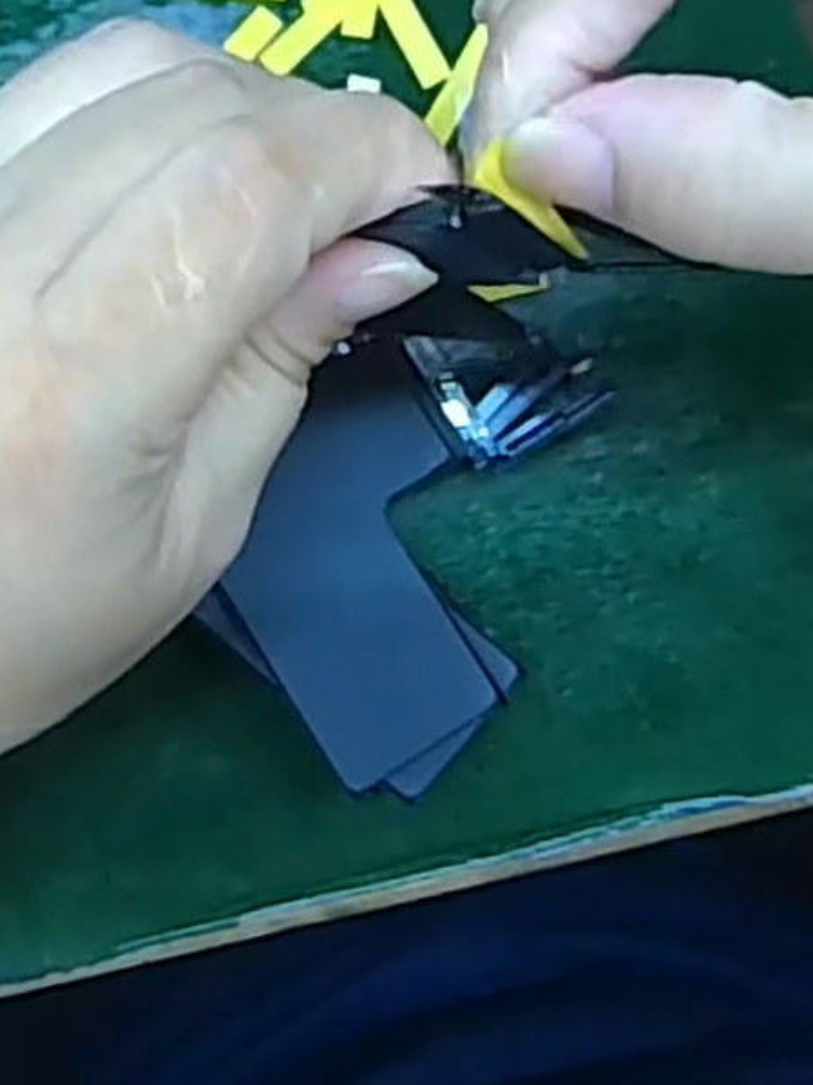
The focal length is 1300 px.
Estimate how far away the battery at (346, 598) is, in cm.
26.2
